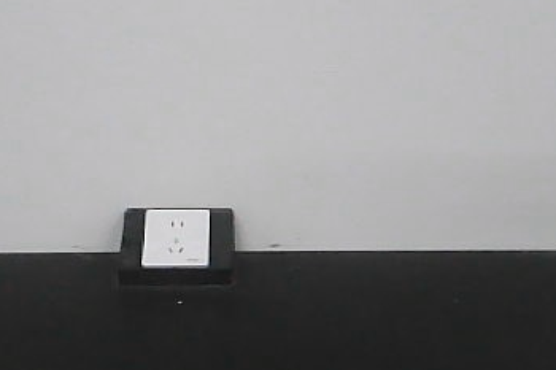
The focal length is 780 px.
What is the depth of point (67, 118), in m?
1.007
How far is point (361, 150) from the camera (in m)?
1.035
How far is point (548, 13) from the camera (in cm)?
97.3
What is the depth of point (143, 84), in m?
0.994
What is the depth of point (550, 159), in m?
1.050
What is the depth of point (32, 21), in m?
0.963
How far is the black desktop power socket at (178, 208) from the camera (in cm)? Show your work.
Actual span ≈ 14.9 cm
Opposite edges: (123, 210), (232, 205)
Span in pixels = √((232 − 123)² + (210 − 205)²) = 109 px
Depth = focal length × actual span ÷ span in pixels = 780 × 14.9 ÷ 109 = 106.6 cm
